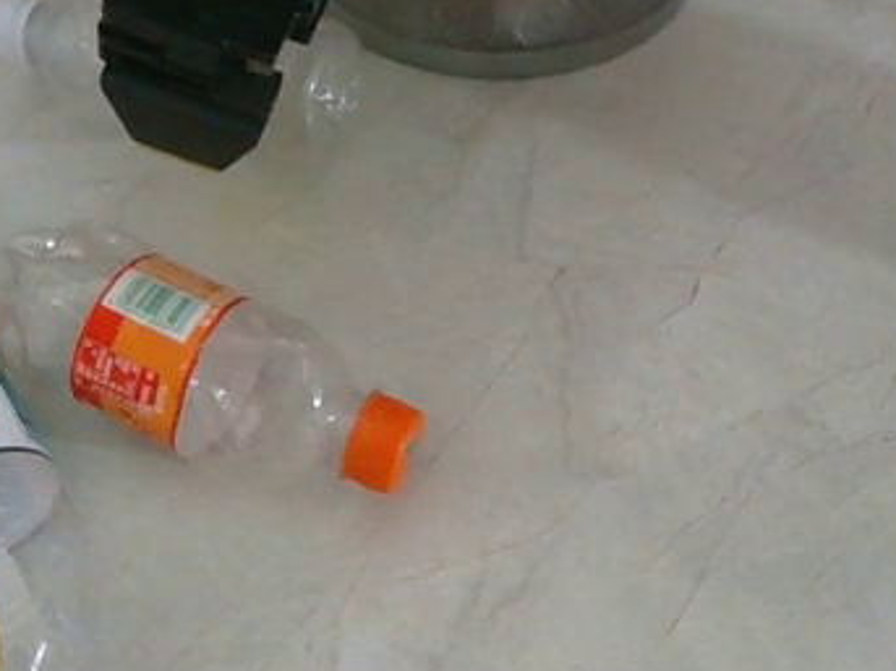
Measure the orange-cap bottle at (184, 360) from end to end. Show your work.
Real size ≈ 15.1 cm
Opposite edges: (13, 274), (405, 471)
Size in pixels = √((405 − 13)² + (471 − 274)²) = 439 px
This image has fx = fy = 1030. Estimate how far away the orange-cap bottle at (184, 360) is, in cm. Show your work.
Distance = focal length × real size ÷ size in pixels = 1030 × 15.1 ÷ 439 = 35.4 cm
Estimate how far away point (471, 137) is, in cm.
46.1
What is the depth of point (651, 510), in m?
0.358
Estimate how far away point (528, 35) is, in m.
0.460
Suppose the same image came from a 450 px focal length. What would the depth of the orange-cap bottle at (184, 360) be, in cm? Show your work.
Distance = focal length × real size ÷ size in pixels = 450 × 15.1 ÷ 439 = 15.5 cm
